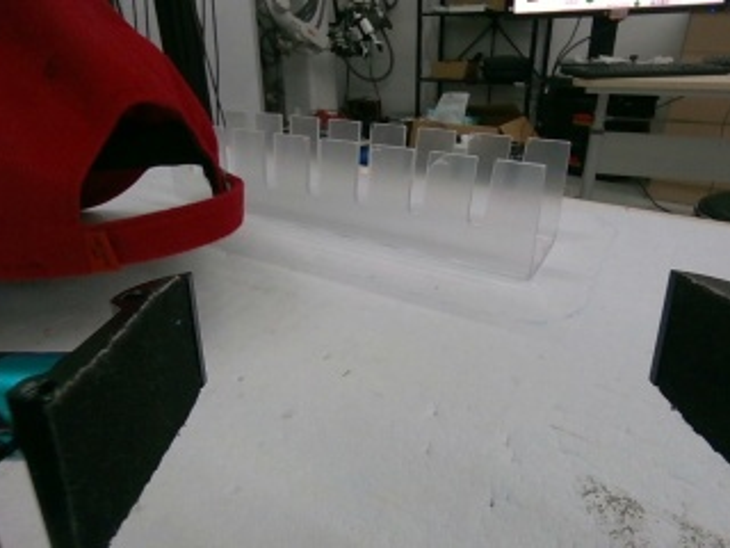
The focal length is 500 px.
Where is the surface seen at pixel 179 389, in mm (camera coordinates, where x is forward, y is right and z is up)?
(90, -34, -21)

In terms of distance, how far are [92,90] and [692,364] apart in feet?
0.766

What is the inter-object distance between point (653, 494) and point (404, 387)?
0.303 ft

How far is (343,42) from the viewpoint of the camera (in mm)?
3013

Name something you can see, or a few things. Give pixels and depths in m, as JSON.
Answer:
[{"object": "rack", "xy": [404, 190], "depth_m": 0.303}]

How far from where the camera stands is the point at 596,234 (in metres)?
0.342

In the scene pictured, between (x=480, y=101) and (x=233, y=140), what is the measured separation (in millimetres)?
2908

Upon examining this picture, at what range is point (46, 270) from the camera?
20.8cm

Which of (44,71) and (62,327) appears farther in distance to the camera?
(62,327)

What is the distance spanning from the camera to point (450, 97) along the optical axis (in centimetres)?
265.3

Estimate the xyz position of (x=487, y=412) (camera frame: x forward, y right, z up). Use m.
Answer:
(0.188, 0.047, -0.053)

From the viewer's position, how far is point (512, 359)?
0.218 metres

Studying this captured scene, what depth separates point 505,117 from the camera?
273.7 centimetres

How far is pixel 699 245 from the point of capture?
32.3 centimetres

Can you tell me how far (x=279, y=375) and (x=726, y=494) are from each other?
0.536ft

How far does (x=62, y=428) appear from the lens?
59mm

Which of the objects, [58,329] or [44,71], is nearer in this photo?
[44,71]

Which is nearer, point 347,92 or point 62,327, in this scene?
point 62,327
